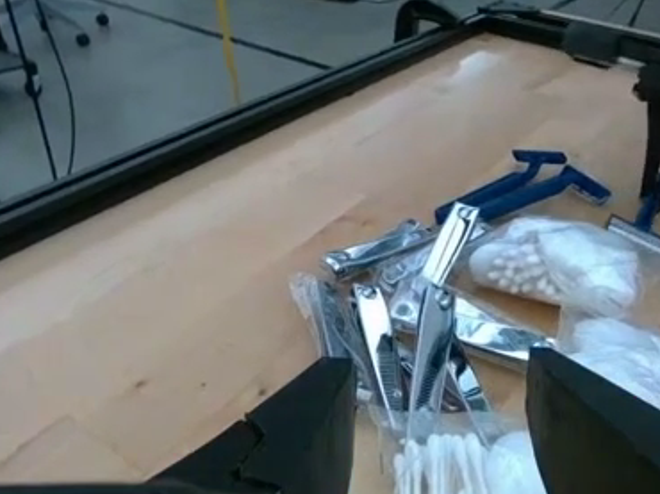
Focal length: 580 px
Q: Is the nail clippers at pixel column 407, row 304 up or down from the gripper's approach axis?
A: Down.
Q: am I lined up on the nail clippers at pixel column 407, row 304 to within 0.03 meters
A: No.
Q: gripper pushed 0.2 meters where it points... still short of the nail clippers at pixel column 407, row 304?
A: No.
